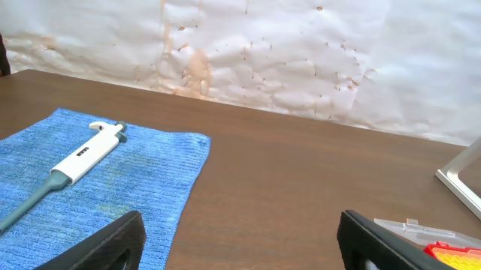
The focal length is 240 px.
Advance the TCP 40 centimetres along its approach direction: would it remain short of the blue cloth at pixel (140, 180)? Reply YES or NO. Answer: NO
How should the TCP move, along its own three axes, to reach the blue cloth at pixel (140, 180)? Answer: It's 14.3 centimetres left, 13.0 centimetres down and 19.3 centimetres forward in the gripper's frame.
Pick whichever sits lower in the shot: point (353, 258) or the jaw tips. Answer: In the shot, point (353, 258) appears lower than the jaw tips.
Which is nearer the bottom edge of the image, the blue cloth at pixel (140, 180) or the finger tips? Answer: The finger tips are nearer the bottom of the image than the blue cloth at pixel (140, 180).
